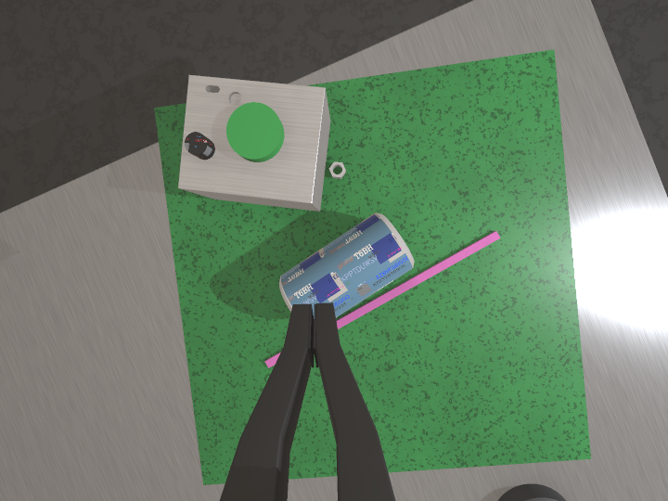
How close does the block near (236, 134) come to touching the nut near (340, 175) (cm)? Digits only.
0.5

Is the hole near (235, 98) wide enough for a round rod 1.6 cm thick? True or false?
false

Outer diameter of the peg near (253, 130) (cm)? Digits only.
4.7

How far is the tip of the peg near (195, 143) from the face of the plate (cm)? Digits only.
1.6

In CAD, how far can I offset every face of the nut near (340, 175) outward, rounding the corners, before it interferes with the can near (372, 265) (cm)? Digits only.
5.7

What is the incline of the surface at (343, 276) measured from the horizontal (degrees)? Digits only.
0

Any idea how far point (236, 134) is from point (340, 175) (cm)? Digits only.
11.5

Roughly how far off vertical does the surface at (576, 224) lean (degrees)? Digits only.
90

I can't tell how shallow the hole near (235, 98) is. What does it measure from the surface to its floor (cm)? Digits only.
0.3

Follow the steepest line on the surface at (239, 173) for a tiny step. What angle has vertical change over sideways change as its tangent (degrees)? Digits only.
0

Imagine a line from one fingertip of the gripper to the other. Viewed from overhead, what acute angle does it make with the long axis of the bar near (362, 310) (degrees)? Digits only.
28

